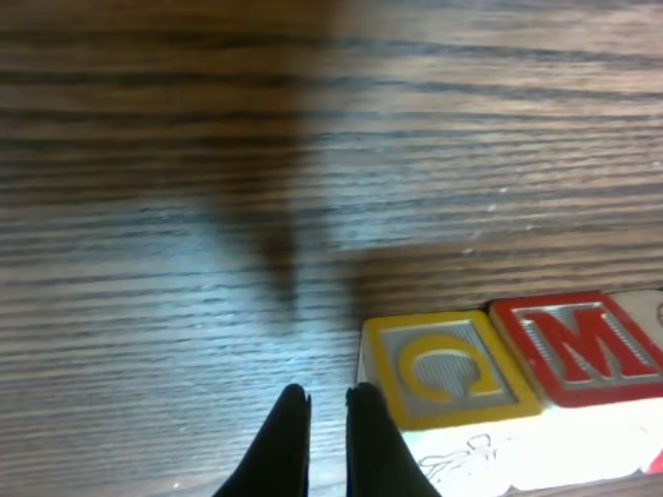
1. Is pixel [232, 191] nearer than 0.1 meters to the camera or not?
yes
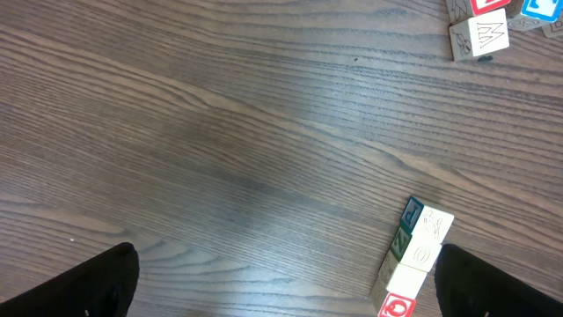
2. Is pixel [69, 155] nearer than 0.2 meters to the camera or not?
no
